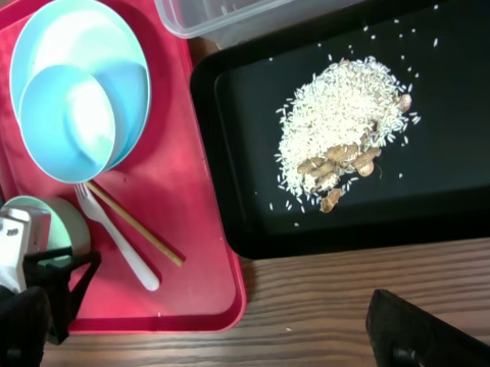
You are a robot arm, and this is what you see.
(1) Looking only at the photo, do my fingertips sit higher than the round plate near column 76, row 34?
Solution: no
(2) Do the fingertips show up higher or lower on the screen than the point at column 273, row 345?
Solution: higher
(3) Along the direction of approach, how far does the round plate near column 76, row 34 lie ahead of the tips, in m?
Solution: 0.317
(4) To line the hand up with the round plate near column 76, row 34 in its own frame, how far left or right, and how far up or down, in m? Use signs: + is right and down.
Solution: [-0.145, -0.070]
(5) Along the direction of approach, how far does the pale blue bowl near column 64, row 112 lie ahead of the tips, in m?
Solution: 0.308
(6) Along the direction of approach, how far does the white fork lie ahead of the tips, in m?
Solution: 0.272
